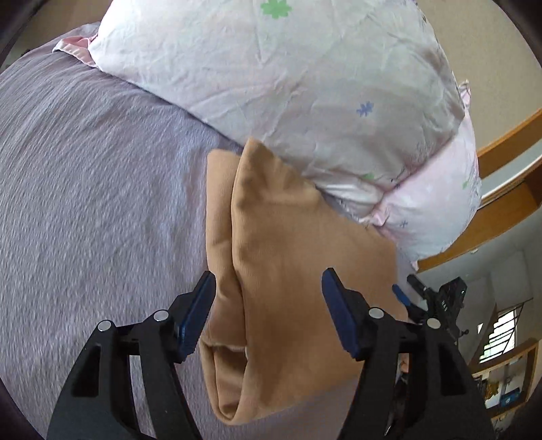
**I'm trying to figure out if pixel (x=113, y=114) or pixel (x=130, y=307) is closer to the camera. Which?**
pixel (x=130, y=307)

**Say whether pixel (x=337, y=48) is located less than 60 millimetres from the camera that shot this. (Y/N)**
N

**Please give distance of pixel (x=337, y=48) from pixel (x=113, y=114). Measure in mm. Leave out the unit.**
217

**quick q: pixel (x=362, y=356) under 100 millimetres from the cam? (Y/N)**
Y

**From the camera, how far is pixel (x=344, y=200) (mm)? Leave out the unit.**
355

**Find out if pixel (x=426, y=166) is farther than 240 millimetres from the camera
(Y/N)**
Y

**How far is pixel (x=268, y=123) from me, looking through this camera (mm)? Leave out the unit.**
206

